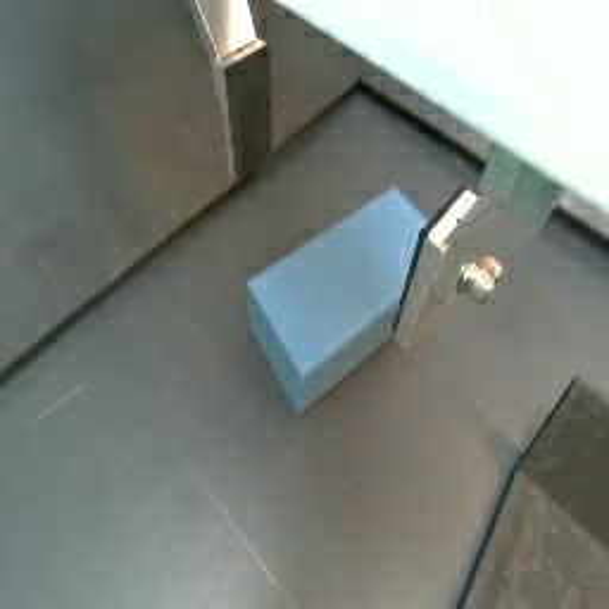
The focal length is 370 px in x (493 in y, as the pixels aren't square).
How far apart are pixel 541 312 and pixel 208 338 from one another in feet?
0.65

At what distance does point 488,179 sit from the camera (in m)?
0.10

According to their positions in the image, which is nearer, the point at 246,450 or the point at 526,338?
the point at 246,450

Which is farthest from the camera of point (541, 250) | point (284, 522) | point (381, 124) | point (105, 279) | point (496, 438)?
point (381, 124)

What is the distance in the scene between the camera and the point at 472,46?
0.07 meters

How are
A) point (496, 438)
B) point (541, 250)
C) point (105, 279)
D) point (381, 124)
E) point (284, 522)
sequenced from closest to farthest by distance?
point (284, 522)
point (496, 438)
point (105, 279)
point (541, 250)
point (381, 124)

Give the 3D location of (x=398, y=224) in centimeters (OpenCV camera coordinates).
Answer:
(5.6, -3.4, 20.6)

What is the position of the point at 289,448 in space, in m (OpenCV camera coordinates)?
(-0.004, 0.051, 0.180)

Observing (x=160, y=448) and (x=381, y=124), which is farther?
(x=381, y=124)

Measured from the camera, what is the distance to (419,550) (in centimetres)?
16.2

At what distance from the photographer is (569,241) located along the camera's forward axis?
0.25 m

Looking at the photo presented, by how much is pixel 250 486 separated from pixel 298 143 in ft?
0.64

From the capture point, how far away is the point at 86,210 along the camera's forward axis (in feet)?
0.66

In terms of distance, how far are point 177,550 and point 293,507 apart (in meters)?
0.05

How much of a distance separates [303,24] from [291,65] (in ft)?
0.09

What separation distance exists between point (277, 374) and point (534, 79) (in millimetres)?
153

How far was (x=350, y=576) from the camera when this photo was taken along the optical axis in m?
0.16

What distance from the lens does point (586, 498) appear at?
0.524 feet

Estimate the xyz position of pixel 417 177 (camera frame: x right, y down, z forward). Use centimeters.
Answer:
(8.9, -7.2, 27.4)

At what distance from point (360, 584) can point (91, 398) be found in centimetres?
14.5

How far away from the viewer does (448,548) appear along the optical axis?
0.532ft

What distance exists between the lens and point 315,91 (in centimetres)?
28.7

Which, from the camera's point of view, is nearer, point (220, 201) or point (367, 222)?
point (367, 222)
